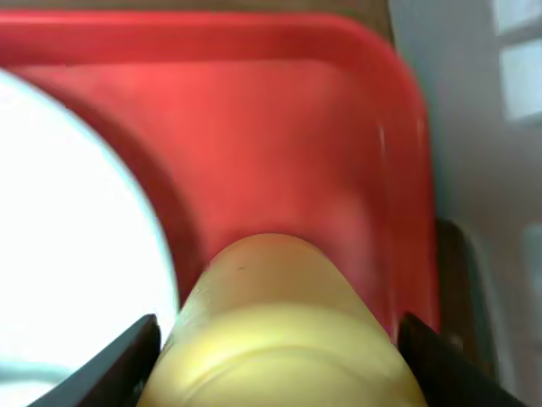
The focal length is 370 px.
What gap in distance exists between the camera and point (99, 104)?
0.457ft

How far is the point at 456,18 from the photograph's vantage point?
5.27 inches

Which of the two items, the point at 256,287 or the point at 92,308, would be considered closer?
the point at 256,287

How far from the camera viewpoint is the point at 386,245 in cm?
16.7

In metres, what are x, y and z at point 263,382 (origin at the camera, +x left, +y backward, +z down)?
(0.001, -0.060, 0.029)

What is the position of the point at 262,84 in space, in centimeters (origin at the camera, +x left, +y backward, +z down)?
(0.3, -15.1, -4.9)

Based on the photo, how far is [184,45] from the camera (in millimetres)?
141

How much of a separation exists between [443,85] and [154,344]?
0.141 metres

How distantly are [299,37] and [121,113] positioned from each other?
76mm

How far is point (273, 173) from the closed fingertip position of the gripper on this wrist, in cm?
7.5

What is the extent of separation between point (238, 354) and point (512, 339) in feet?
0.436

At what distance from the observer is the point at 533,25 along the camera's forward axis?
109 mm

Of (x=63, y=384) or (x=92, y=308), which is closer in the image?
(x=63, y=384)

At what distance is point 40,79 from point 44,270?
0.070 meters

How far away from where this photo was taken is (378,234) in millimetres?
166

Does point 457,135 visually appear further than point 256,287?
Yes

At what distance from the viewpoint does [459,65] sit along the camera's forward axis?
13.7 cm

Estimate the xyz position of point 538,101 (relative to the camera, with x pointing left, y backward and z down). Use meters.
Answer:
(-0.085, -0.112, -0.032)

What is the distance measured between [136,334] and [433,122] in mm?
140

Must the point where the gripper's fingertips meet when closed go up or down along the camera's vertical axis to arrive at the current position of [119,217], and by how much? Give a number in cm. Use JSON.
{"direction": "up", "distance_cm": 2.9}

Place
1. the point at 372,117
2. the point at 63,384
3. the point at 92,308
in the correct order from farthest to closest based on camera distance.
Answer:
the point at 372,117 → the point at 92,308 → the point at 63,384

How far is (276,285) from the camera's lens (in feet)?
0.264

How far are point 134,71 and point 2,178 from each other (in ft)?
0.198

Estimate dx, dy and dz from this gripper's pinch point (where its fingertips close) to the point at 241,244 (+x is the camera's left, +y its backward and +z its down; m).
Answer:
(0.014, -0.047, -0.018)

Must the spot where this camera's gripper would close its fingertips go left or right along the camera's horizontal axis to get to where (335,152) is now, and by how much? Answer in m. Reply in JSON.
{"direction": "right", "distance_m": 0.026}

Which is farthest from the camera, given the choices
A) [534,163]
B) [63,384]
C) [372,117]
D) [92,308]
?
[372,117]

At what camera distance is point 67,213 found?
0.450 ft
